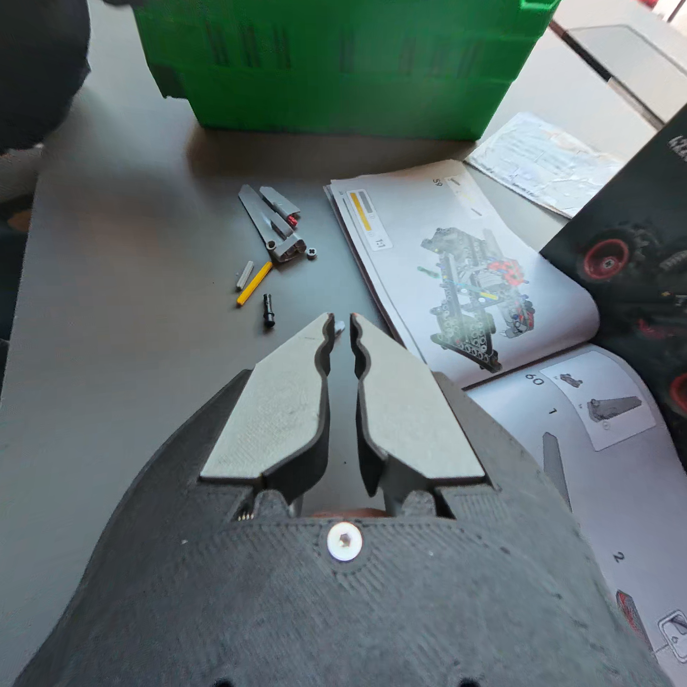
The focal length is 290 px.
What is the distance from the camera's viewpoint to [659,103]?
317 millimetres

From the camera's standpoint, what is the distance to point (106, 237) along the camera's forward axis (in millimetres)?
215

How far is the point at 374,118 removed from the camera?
0.840ft

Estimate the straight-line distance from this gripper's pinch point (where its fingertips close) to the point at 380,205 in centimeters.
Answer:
13.0

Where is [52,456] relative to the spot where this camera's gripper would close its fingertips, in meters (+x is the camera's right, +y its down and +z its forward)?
(-0.158, 0.076, 0.004)

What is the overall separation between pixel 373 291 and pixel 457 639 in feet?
0.59

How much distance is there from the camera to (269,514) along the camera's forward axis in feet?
0.18

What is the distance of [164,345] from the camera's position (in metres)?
0.18

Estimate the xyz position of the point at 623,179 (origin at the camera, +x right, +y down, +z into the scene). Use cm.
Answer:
(14.8, -8.6, 15.2)

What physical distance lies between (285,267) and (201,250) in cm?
6.4

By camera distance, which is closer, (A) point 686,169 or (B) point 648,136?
(A) point 686,169

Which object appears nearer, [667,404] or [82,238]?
[667,404]

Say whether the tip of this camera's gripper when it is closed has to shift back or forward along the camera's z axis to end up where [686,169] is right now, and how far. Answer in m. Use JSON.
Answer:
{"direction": "back", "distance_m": 0.023}

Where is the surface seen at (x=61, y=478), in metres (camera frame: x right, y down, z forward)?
(-0.150, 0.072, 0.153)

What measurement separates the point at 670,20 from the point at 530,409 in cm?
325.3

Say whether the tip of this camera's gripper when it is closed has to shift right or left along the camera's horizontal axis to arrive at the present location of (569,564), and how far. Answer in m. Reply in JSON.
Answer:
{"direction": "right", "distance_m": 0.040}

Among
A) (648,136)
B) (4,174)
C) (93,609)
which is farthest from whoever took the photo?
(4,174)

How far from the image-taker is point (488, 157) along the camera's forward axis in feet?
0.89

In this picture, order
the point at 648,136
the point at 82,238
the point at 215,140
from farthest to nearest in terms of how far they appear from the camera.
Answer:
the point at 648,136
the point at 215,140
the point at 82,238

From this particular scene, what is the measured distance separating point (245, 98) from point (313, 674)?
1.085 ft

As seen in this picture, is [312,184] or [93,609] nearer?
[93,609]

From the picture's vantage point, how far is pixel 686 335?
0.15 m

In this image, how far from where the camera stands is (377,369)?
0.316 feet

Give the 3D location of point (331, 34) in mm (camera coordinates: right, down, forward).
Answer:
(-8, -217, 202)

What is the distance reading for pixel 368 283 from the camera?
0.21 meters

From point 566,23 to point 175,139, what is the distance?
0.52 m

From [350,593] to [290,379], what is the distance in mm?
58
